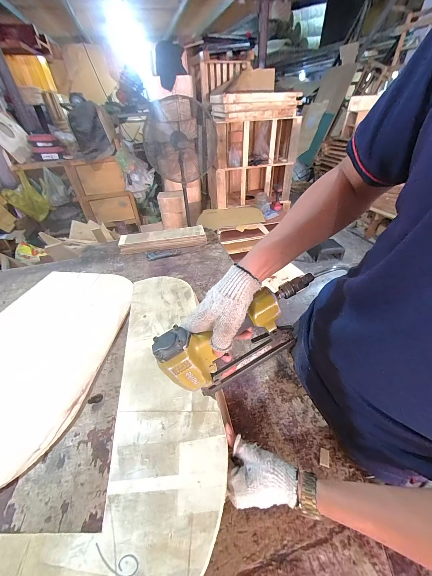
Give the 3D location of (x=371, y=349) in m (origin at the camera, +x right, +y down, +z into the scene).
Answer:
(0.184, 0.073, 0.275)

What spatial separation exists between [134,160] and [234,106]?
105.9 cm

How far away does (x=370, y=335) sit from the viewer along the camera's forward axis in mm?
275

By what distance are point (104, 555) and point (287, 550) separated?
27.2 cm

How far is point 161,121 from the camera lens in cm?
202.9

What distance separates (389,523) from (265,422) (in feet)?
0.779

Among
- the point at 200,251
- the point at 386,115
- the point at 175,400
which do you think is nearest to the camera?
the point at 386,115

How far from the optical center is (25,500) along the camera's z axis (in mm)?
415

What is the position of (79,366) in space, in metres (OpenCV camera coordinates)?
(-0.421, 0.243, 0.717)

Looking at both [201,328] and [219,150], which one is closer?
[201,328]

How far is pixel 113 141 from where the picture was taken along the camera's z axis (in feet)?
7.390

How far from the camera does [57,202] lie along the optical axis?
7.525 feet

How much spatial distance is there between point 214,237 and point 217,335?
85.0 centimetres

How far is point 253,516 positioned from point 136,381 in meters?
0.319

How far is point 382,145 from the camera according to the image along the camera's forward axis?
26.9 cm

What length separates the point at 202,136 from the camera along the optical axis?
190.7 centimetres

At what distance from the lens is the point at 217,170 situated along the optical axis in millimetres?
2040

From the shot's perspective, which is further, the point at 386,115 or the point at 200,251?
the point at 200,251

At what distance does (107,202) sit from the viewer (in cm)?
244.7

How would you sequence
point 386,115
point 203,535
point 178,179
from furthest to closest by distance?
point 178,179 > point 203,535 > point 386,115

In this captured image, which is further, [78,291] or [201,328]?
[78,291]

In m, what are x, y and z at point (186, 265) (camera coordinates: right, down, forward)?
(-0.122, -0.093, 0.958)

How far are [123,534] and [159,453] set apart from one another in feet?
0.333
